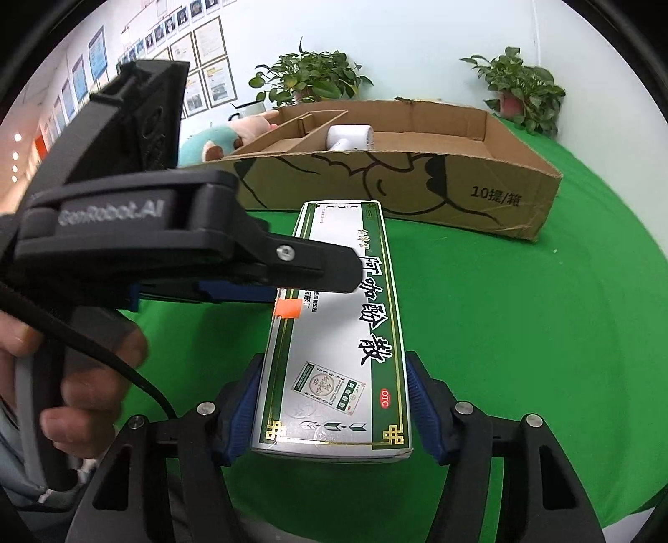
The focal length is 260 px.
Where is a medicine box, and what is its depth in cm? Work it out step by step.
Pixel: (340, 334)
Opposite edges: (270, 330), (401, 331)
Size in pixels = sqrt((401 - 270)**2 + (331 - 330)**2) = 131 px
Physical size ~ 5.9 cm
Depth = focal length * physical size / size in pixels = 260 * 5.9 / 131 = 11.7 cm
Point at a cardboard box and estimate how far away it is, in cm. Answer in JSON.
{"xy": [418, 183], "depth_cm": 18.8}
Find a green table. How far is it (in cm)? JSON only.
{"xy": [501, 334], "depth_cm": 13.9}
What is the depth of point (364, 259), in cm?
14.7
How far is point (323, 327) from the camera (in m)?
0.116
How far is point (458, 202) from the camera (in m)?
0.188
